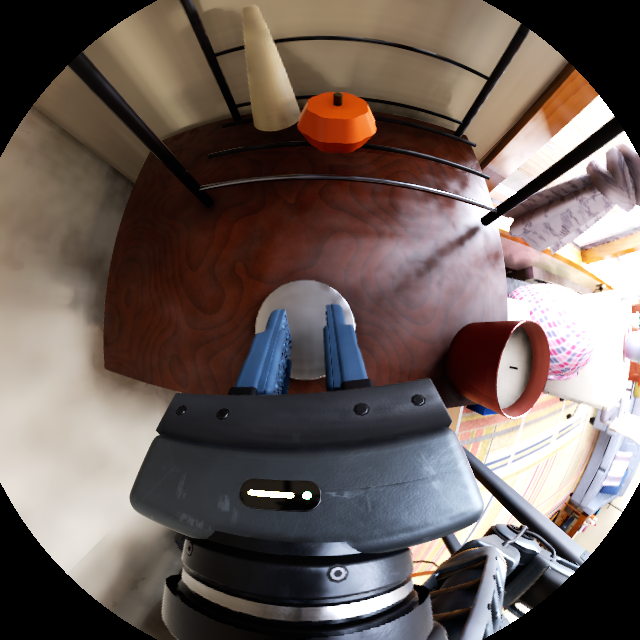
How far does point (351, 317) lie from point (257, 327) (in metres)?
0.084

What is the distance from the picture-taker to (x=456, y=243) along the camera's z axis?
199 mm

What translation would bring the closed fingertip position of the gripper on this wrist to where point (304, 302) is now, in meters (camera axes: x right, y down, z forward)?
(-0.005, -0.018, 0.036)

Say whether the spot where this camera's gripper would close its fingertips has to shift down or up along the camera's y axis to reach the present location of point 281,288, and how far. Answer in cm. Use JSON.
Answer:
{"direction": "up", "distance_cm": 3.1}

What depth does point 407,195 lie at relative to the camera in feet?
0.664

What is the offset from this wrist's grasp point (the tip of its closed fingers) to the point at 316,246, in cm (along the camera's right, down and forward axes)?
(0.5, -7.5, 5.0)

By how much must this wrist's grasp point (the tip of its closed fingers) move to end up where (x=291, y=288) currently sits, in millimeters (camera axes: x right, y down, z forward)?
(-17, -31, 37)

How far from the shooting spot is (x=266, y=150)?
0.210 m

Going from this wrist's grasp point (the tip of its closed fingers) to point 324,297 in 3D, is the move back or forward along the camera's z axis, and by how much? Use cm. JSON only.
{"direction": "forward", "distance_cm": 3.6}

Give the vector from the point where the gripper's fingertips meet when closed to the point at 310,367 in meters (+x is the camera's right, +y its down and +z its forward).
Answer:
(0.000, 0.039, 0.034)

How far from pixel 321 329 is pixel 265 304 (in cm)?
5.5

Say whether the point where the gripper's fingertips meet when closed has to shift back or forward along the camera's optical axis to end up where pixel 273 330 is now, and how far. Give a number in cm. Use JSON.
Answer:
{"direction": "back", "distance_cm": 3.1}

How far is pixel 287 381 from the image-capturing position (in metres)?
0.118

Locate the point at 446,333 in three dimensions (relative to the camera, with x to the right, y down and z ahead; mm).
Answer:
(130, 14, 196)

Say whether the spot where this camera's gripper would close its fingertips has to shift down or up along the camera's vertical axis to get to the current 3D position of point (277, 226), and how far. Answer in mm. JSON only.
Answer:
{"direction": "up", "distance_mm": 99}

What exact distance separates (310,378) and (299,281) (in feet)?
0.284

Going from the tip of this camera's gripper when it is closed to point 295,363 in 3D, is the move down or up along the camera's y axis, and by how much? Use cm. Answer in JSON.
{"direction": "down", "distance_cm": 3.5}

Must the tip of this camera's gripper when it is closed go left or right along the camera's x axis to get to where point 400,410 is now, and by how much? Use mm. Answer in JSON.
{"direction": "right", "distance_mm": 32}

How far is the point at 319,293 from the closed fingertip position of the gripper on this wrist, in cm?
4.5

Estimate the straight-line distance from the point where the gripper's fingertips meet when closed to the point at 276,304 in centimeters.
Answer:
5.0
